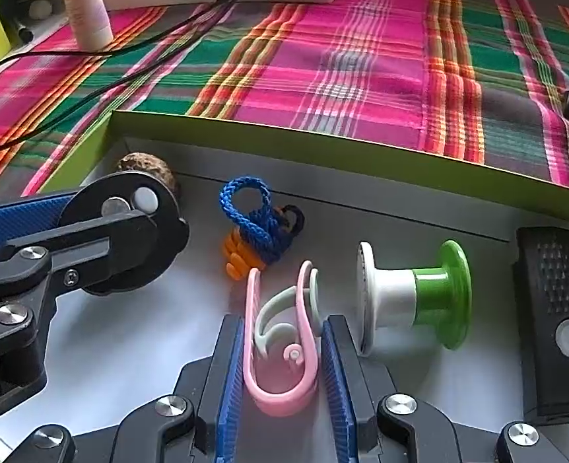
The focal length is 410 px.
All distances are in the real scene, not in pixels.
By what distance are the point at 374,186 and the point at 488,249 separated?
0.051 metres

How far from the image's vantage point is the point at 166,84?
23.8cm

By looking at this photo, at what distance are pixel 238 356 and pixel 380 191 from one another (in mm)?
83

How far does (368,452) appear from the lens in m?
0.070

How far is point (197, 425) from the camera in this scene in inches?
2.98

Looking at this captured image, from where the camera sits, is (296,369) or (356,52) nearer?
(296,369)

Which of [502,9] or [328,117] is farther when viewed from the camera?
[502,9]

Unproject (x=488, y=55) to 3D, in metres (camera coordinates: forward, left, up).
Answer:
(0.238, -0.142, 0.121)

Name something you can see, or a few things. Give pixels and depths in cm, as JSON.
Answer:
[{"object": "walnut", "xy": [144, 166], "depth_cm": 15.0}, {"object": "shallow green-edged box", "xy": [349, 156], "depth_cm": 14.2}, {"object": "black remote", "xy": [560, 325], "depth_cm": 10.0}]

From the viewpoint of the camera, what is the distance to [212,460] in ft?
0.225

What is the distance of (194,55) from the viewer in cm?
26.1

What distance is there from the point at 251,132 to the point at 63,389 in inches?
4.72

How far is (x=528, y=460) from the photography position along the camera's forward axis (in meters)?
0.056

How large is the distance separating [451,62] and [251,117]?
0.456 feet

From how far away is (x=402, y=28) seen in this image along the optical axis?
0.265m

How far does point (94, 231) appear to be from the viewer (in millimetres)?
110

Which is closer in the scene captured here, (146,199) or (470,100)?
(146,199)

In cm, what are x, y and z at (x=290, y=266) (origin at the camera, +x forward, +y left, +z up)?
(14.8, -0.2, -1.3)
